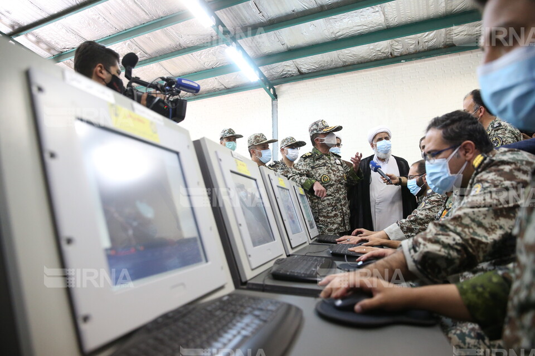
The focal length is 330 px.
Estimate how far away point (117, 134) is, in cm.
55.9
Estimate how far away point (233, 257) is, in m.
0.741
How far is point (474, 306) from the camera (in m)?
0.598
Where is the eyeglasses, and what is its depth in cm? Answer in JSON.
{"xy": [434, 154], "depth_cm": 100.0}
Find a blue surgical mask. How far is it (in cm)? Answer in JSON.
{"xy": [443, 175], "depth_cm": 98.9}
